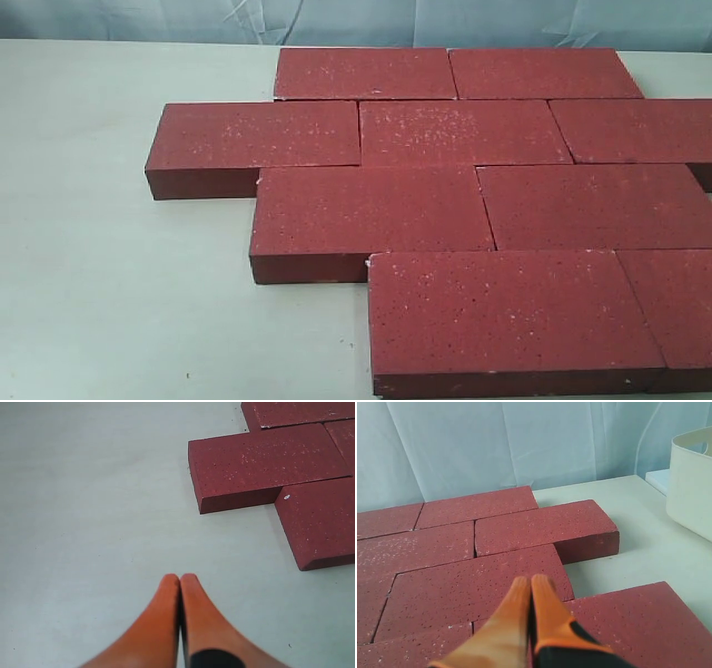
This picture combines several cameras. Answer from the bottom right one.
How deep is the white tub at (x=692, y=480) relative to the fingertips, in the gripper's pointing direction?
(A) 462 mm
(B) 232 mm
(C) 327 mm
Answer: C
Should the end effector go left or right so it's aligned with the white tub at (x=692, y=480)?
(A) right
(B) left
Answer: A
